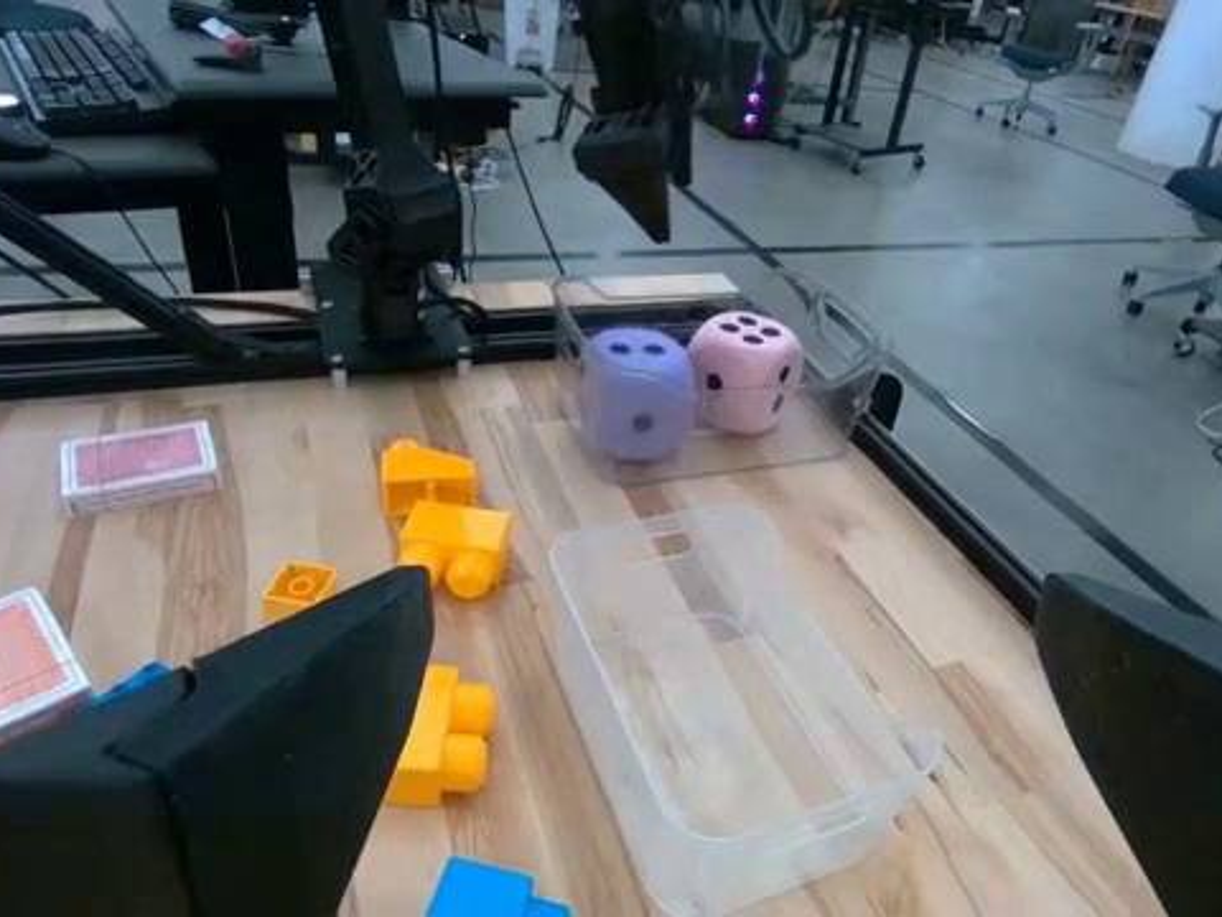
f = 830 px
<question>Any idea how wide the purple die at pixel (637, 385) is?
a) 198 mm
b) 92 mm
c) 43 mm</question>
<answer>b</answer>
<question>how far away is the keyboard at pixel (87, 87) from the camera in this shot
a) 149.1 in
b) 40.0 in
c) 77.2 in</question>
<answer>b</answer>
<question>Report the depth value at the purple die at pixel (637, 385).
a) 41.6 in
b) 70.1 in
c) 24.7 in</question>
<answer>c</answer>
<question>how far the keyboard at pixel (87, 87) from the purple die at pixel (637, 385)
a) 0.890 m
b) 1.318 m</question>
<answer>a</answer>
